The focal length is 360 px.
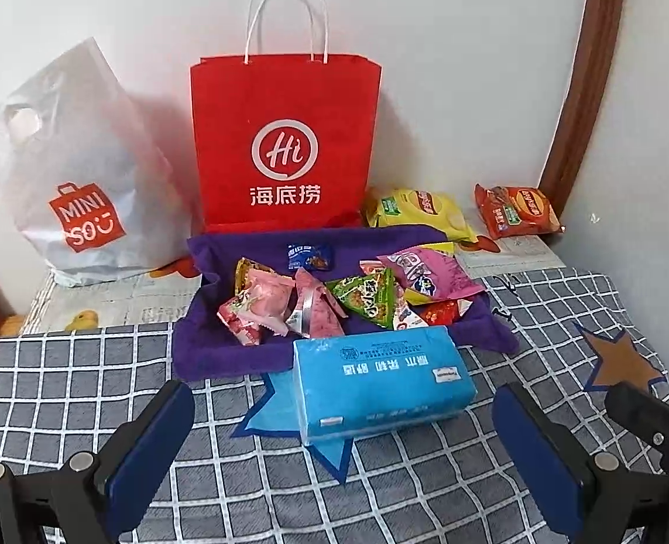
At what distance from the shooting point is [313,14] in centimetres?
41.1

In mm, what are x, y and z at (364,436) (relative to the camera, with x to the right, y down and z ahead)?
(28, 154, 312)

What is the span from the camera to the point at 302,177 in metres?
0.466

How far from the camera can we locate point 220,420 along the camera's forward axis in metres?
0.312

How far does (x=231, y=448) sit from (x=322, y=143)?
0.364 meters

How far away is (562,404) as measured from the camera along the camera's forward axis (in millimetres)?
336

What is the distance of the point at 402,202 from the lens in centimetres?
57.8

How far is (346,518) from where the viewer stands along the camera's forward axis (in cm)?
24.8

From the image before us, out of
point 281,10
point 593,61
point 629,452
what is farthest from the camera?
point 593,61

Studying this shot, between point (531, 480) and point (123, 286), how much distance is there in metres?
0.507

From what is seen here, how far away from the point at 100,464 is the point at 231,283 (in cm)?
40.2

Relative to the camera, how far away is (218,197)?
1.509ft

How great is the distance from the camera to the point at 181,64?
0.411 meters

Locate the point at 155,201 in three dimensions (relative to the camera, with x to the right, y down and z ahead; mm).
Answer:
(-228, -91, 414)

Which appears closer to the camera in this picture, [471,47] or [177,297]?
[177,297]

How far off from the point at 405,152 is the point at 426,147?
0.136ft

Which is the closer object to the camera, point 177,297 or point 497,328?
point 497,328

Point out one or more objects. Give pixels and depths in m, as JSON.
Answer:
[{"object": "red paper bag", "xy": [285, 144], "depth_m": 0.432}, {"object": "white plastic shopping bag", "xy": [80, 180], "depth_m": 0.336}, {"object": "blue pack", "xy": [378, 382], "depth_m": 0.295}, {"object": "purple towel", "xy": [209, 349], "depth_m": 0.331}, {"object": "white wall", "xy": [466, 21], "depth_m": 0.449}, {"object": "orange chip bag", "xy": [516, 210], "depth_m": 0.626}]
